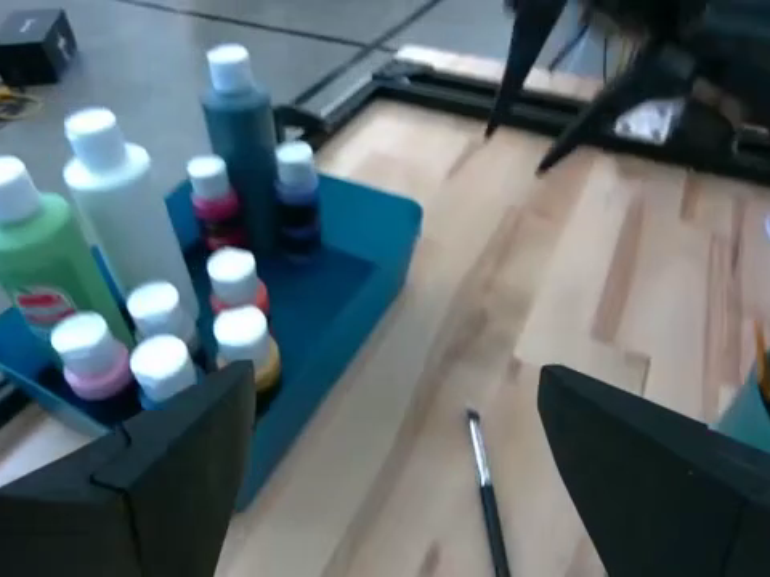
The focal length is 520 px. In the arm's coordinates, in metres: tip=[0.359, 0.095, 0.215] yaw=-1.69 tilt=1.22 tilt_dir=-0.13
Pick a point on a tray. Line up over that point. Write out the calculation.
Tray: pixel (334, 294)
Spot straight below the gripper: below the picture
Offset right in the picture ≈ -0.022 m
Offset up in the picture ≈ 0.247 m
Picture right, in the arm's axes = (cos(yaw), sin(yaw)) = (cos(-1.69), sin(-1.69)) = (-0.119, -0.993)
Picture up, in the arm's axes = (-sin(yaw), cos(yaw)) = (0.993, -0.119)
Move = offset right × picture right + offset up × picture up = -0.022 × (-0.119, -0.993) + 0.247 × (0.993, -0.119) = (0.248, -0.008) m
New position = tip + move = (0.359, 0.095) + (0.248, -0.008) = (0.607, 0.087) m
Length of the move = √(0.248² + (-0.008)²) = 0.248 m
Lined up already (within 0.02 m)? 0.248 ≥ 0.02, so no
